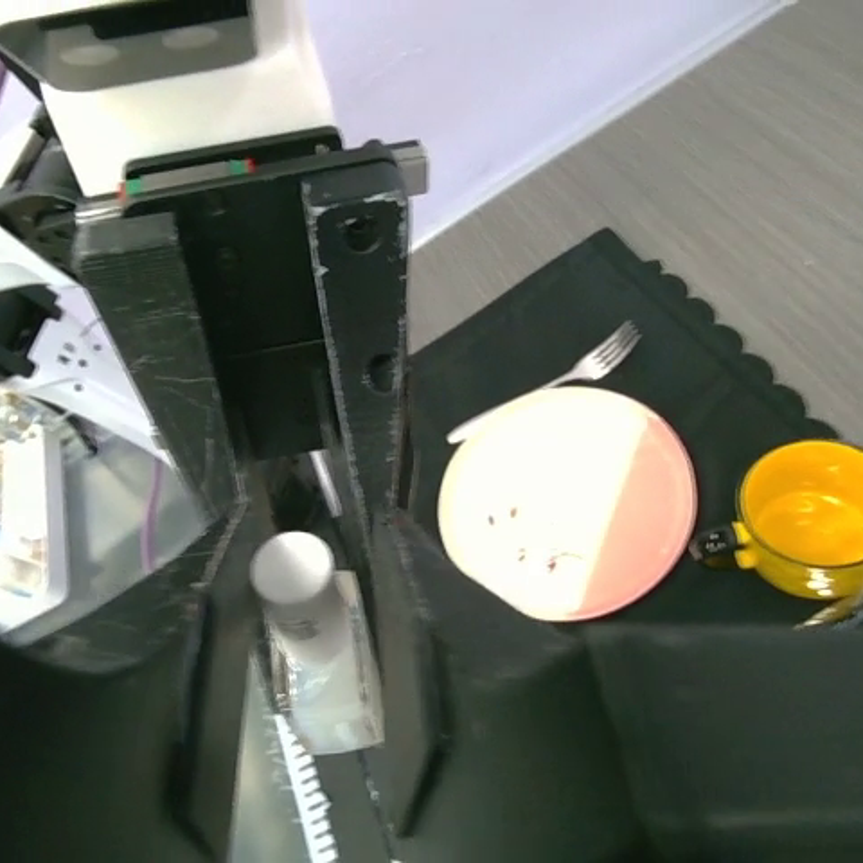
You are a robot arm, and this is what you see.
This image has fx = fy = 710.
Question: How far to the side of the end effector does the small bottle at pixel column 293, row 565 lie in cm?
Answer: left by 0.4

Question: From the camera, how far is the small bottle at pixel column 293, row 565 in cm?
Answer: 13.3

